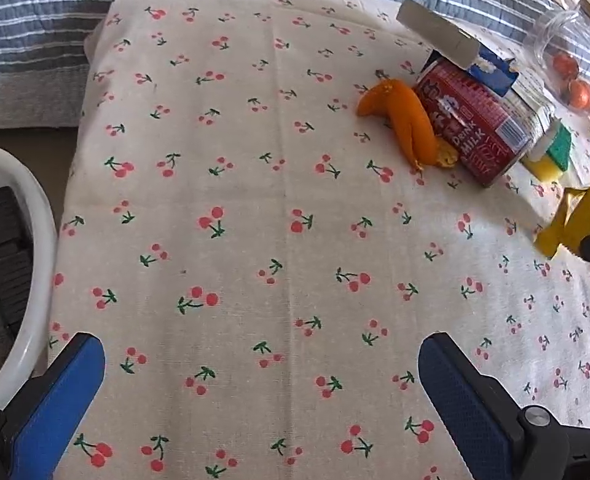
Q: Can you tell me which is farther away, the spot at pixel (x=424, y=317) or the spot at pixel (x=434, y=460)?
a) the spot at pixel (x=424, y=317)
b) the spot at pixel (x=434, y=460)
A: a)
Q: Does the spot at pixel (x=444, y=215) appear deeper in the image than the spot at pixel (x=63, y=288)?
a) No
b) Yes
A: b)
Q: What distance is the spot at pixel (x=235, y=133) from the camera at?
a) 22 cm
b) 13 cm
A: a)
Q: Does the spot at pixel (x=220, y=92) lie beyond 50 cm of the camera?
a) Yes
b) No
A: b)
